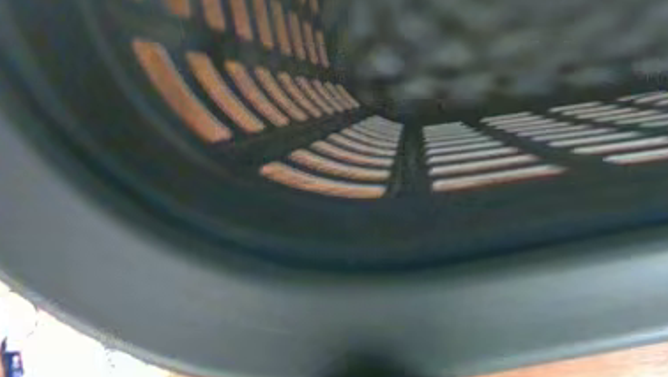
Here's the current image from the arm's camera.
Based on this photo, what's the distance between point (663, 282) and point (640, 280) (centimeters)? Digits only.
0.3
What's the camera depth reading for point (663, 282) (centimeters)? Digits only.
7.2
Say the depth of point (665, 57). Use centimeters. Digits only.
29.8
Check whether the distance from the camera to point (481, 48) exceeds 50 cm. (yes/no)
no
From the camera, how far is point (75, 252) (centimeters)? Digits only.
8.0
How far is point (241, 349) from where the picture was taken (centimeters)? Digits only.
7.9
